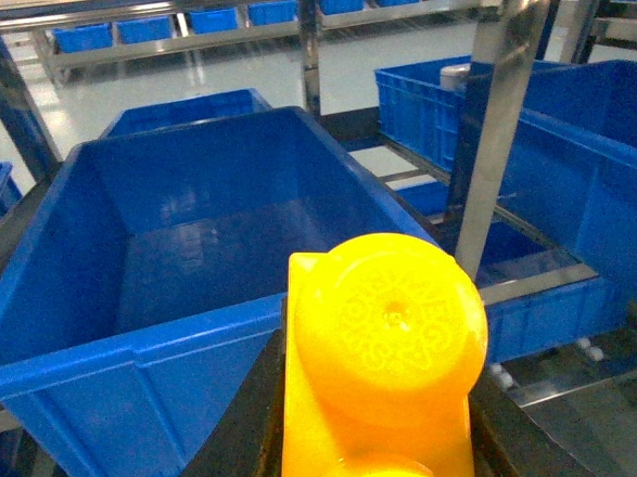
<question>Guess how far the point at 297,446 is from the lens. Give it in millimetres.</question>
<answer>68 mm</answer>
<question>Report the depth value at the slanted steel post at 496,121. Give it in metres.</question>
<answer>0.413 m</answer>
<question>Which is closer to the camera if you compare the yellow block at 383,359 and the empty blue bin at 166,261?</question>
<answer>The yellow block</answer>
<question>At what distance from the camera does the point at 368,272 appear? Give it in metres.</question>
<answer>0.066 m</answer>
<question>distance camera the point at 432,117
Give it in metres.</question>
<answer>0.924 m</answer>
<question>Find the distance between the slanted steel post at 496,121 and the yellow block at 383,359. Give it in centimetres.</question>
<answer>40.5 cm</answer>
